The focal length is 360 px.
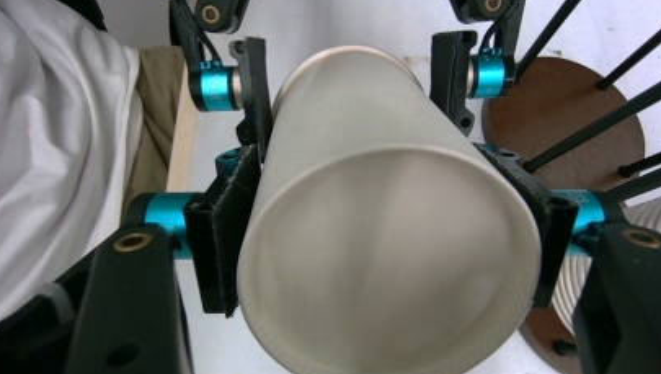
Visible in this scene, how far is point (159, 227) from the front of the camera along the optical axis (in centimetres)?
7.4

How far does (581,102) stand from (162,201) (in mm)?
267

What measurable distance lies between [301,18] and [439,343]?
0.791 ft

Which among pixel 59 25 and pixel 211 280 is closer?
pixel 211 280

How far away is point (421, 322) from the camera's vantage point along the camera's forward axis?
81 millimetres

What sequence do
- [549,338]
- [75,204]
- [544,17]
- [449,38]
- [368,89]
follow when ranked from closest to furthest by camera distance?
[368,89] < [449,38] < [549,338] < [75,204] < [544,17]

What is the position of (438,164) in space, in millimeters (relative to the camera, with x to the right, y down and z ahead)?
(19, -4, 62)

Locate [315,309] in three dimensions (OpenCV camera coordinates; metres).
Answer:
(-0.003, 0.028, 0.080)

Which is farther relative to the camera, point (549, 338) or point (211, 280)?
point (549, 338)

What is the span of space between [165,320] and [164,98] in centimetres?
30.6

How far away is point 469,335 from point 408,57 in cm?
21.5

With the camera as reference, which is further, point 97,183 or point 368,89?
point 97,183

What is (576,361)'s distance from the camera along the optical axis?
182 millimetres

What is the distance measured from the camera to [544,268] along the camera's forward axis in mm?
76

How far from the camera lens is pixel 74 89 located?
10.39 inches

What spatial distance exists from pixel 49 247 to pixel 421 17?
30.1 centimetres

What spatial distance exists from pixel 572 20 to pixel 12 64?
0.40 meters

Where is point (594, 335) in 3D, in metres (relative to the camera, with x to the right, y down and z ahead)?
(0.051, 0.029, 0.067)

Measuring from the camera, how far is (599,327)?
0.07 meters

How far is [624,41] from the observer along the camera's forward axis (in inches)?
10.80

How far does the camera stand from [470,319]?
0.261ft

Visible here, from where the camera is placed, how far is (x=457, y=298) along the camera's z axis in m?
0.08

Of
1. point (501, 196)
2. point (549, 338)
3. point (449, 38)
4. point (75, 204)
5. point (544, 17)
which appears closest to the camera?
point (501, 196)
